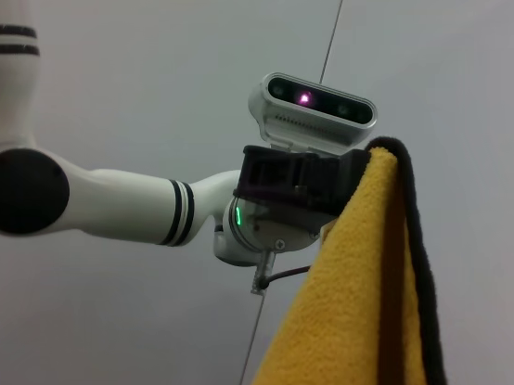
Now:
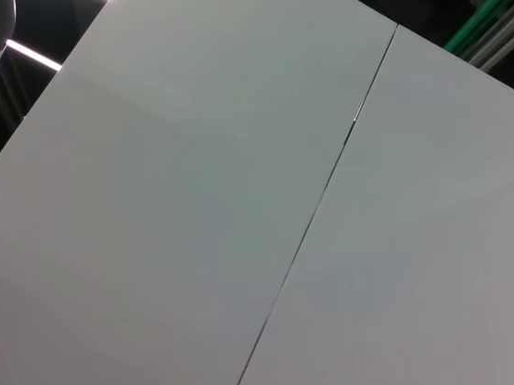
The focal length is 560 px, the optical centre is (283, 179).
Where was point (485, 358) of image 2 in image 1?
[499, 165]
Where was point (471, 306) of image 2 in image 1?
[481, 121]
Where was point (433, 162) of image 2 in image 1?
out of view
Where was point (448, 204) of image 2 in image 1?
[450, 27]
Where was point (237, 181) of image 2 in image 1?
[245, 30]
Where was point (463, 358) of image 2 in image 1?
[479, 168]
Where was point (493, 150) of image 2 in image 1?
out of view
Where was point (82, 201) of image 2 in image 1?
[96, 69]
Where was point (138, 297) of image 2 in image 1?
[173, 154]
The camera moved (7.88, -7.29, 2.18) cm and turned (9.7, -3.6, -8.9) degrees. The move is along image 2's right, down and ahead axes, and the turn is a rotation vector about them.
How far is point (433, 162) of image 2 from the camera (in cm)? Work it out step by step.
In image 1: out of view, so can't triangulate
Estimated depth: about 82.0 cm
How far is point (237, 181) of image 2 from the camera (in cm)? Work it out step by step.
In image 1: (245, 30)
Lens distortion: small
With the camera's turn undone = (245, 30) rotated by (-9.7, 3.6, 8.9) degrees = (296, 127)
Parallax in x = 296 - 237 = 59 px
Pixels from centre = 296 - 283 = 13 px
Depth = (focal length * move right - pixels from centre * move ahead) / parallax = (560 * 7.88 - 13 * 2.18) / 59 = (4412.8 - 28.34) / 59 = 4384.46 / 59 = 74.3 cm
